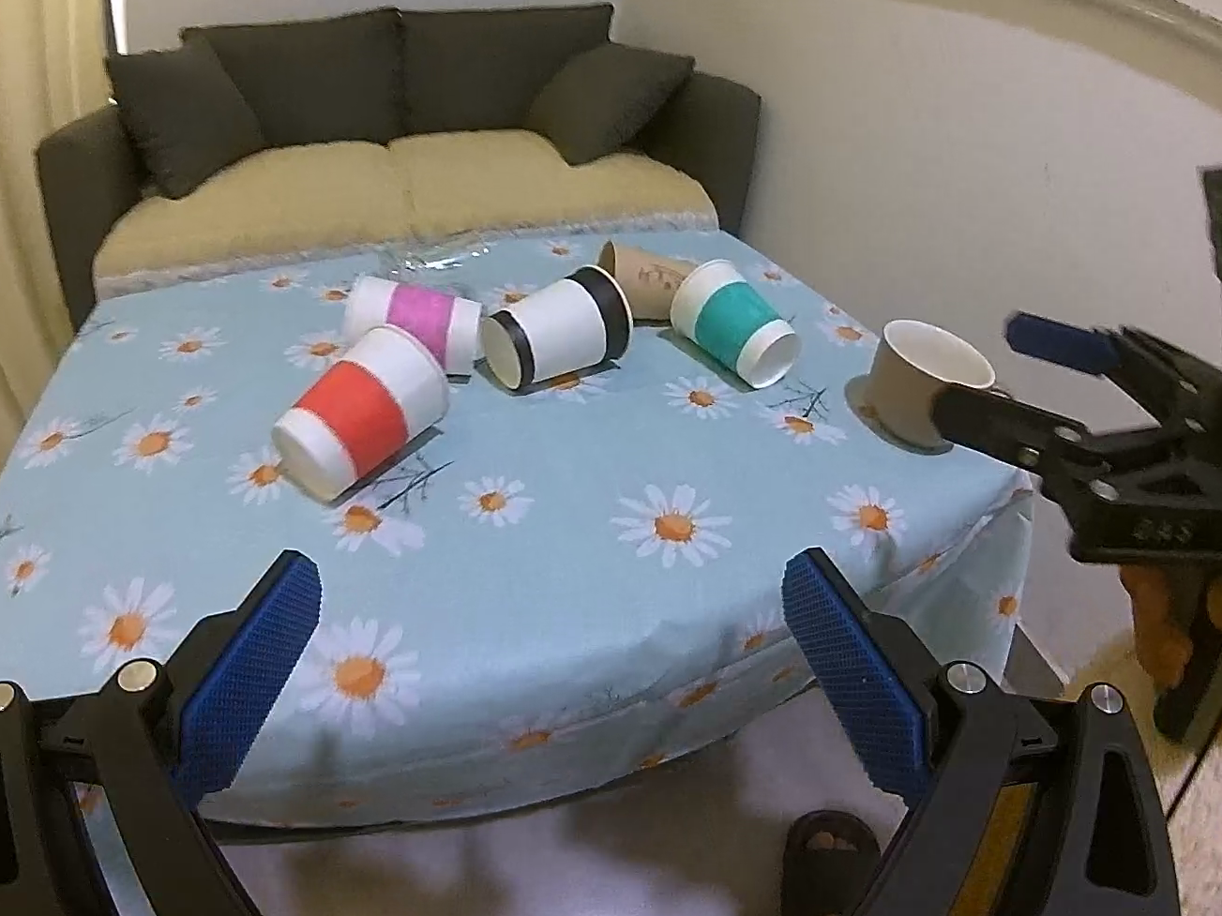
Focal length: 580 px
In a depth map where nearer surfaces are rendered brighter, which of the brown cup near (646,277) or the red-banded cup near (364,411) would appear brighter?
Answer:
The red-banded cup.
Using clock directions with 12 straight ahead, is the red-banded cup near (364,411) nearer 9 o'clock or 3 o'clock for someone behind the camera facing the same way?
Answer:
9 o'clock.
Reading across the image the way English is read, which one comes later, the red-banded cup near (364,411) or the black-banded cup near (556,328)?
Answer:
The black-banded cup.
